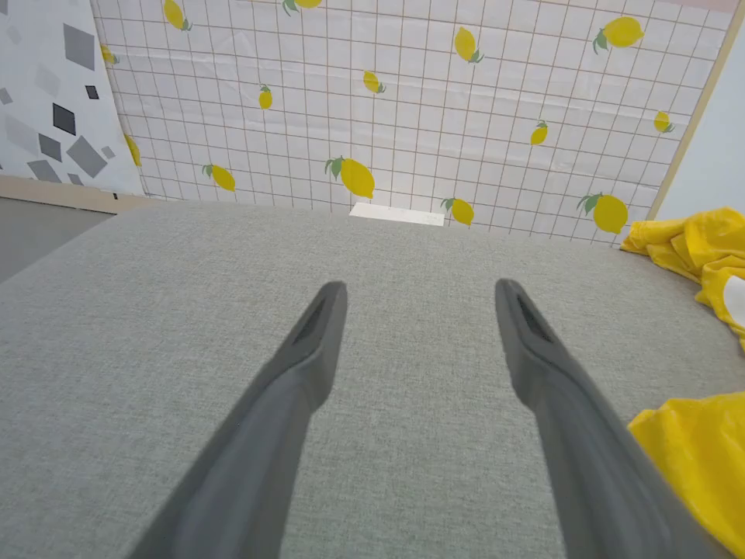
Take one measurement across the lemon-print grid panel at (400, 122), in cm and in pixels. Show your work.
Real span ≈ 124.5 cm
Edges: (121, 122), (697, 122)
Apparent span = 697 - 121 = 576 px
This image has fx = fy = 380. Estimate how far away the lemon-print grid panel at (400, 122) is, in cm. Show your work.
Depth = focal length * real span / apparent span = 380 * 124.5 / 576 = 82.1 cm
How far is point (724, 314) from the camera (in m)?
0.278
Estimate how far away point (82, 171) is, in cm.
95.1
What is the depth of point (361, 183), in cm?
88.4
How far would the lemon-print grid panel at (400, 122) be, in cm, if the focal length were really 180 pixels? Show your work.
Depth = focal length * real span / apparent span = 180 * 124.5 / 576 = 38.9 cm
